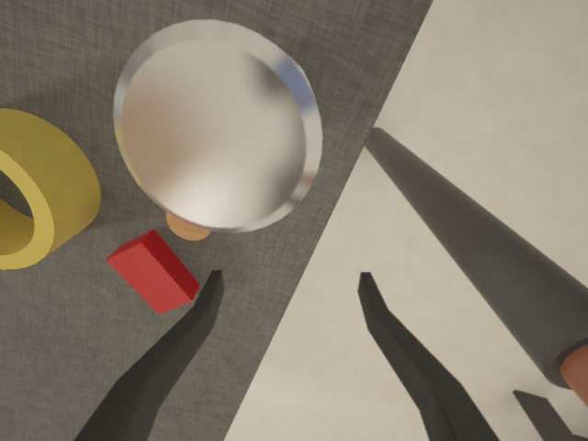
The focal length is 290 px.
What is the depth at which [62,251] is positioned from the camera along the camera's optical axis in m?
0.252

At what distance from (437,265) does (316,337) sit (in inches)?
29.67

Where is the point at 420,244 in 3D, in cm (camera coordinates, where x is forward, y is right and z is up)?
(132.5, 57.8, -11.1)

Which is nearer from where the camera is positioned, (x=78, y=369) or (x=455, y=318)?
(x=78, y=369)

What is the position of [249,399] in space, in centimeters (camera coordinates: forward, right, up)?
(191.8, -29.5, -118.2)

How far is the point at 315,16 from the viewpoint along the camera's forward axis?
0.552 feet

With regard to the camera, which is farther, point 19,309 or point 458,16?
point 458,16

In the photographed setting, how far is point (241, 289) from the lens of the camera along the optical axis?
0.266 m

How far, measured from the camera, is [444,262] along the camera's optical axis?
1366 millimetres

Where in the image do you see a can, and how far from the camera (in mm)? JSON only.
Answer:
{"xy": [218, 126], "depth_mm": 69}

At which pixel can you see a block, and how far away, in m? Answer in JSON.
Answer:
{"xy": [154, 272], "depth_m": 0.232}

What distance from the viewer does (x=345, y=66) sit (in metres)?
0.180

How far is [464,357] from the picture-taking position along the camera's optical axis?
1.670m

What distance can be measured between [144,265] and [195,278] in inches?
1.82

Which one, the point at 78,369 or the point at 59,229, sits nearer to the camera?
the point at 59,229

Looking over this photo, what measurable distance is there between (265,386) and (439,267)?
1.293 m

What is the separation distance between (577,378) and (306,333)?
4.784 ft

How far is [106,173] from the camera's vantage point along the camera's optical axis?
21.7cm

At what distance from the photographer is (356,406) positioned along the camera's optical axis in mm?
1922
